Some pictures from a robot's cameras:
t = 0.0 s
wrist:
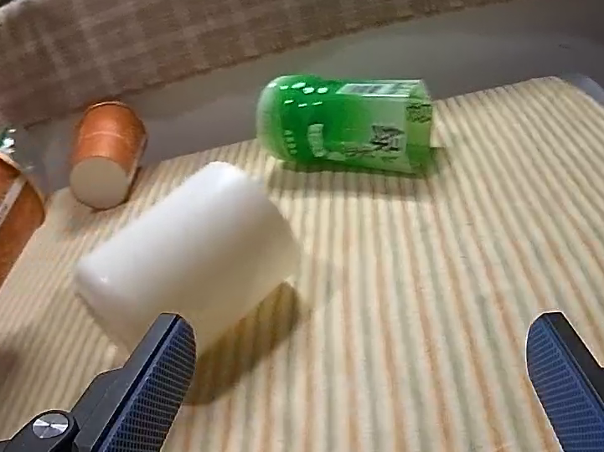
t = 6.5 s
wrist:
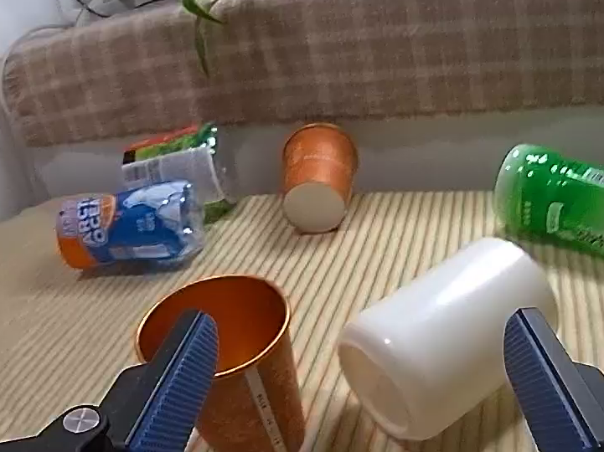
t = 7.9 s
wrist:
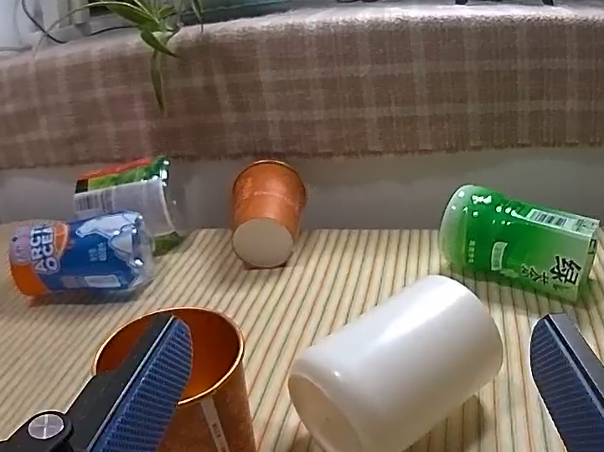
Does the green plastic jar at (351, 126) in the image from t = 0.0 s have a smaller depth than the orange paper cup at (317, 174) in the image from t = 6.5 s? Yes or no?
Yes.

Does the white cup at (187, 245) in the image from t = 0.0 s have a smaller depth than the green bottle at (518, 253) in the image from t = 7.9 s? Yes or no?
Yes.

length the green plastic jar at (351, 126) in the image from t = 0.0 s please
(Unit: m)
Approx. 0.124 meters.

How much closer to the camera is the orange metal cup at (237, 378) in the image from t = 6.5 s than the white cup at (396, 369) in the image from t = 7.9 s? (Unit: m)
0.034 meters.

